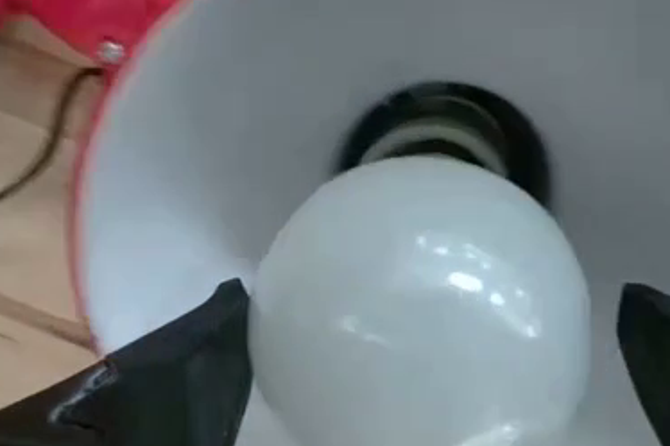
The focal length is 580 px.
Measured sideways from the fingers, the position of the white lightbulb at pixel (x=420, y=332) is 0.5 centimeters left.
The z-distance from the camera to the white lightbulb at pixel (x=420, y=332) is 8.7 centimeters.
